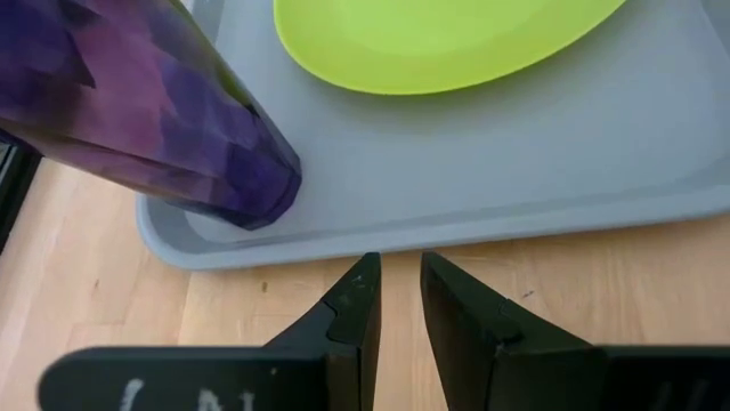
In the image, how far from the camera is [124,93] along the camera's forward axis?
0.412 ft

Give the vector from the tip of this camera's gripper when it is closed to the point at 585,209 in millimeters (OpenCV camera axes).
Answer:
(81, -19, 43)

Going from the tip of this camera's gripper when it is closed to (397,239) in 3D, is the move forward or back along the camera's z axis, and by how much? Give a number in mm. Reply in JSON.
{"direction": "forward", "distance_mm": 68}

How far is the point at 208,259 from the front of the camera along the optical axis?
0.686ft

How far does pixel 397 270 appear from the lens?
189mm

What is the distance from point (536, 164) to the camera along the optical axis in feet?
0.61

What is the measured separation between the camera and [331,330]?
6.2cm

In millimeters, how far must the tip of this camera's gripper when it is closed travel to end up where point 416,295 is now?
77

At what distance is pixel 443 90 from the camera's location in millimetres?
202

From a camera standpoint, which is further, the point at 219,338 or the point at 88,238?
the point at 88,238

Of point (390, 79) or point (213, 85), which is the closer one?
point (213, 85)

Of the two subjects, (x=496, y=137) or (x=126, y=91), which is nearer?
(x=126, y=91)

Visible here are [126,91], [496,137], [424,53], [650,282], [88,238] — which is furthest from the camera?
[88,238]

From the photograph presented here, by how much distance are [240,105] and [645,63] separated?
203 mm

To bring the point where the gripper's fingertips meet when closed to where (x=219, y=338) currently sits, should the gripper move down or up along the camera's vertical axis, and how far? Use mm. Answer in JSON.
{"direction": "down", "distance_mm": 55}

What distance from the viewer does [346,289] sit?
7.9cm

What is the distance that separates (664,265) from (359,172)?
0.15m

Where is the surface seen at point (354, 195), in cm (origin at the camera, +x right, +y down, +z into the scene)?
(-0.8, -0.7, 21.4)

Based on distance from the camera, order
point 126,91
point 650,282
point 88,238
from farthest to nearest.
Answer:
point 88,238 > point 650,282 > point 126,91

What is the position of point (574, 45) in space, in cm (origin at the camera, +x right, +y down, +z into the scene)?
(11.4, -9.0, 20.2)

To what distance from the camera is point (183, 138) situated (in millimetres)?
152

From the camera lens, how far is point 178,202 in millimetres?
180

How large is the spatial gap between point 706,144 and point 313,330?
0.20 metres

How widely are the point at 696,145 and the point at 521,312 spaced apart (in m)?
0.16

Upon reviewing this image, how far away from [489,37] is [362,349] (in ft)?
0.69

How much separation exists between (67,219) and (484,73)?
332 mm

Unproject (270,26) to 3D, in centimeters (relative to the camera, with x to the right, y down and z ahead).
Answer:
(-7.8, -14.7, 29.7)
